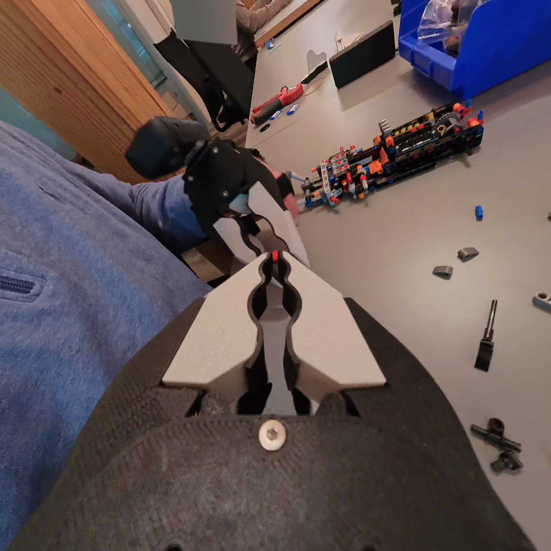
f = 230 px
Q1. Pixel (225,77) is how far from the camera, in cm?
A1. 82.1 centimeters

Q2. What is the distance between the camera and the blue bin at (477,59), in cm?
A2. 28.3 centimeters

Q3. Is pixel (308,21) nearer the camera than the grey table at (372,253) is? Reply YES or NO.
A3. NO

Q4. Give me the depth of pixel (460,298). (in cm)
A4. 20.4 centimeters

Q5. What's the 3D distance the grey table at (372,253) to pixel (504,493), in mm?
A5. 207 millimeters

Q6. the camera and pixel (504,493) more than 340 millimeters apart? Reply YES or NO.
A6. NO

